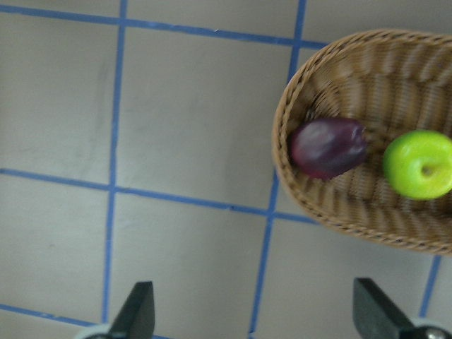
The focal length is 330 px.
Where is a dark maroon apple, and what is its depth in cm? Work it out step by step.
Location: (327, 146)
Opposite edges: (290, 150), (367, 146)
Size in pixels = √((367 - 290)² + (150 - 146)²) = 77 px
True size ≈ 8.7 cm
Depth = focal length × true size / size in pixels = 330 × 8.7 / 77 = 37.3 cm
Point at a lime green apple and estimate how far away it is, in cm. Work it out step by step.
Location: (418, 158)
Opposite edges: (417, 130), (417, 199)
Size in pixels = 199 - 130 = 69 px
True size ≈ 8.3 cm
Depth = focal length × true size / size in pixels = 330 × 8.3 / 69 = 39.7 cm
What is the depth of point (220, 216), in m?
0.478
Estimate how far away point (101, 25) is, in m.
0.447
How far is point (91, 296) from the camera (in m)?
0.526
